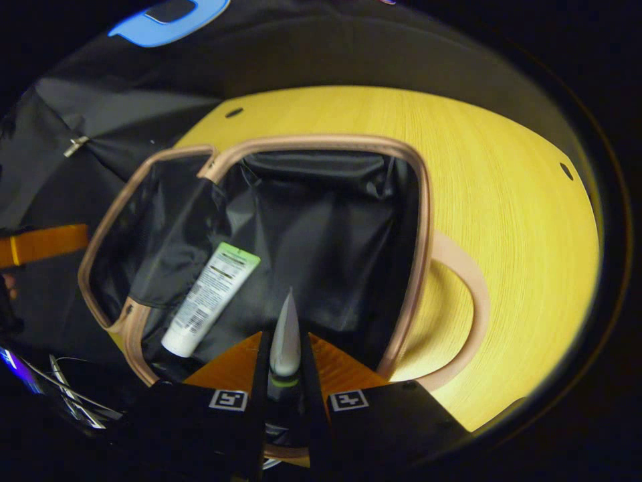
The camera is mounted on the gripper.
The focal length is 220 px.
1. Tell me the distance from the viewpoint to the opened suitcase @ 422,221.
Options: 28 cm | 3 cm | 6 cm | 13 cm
13 cm
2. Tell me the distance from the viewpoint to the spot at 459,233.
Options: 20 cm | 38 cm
20 cm
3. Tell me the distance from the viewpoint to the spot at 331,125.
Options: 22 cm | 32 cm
32 cm
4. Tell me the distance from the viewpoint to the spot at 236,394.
6 cm.
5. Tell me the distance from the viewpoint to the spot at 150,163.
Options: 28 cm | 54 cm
28 cm
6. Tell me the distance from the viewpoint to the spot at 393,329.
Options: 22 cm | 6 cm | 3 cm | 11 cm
11 cm
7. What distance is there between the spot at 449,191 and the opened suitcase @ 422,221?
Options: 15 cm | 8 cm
15 cm
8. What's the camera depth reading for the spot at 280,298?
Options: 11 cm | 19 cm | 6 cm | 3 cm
19 cm
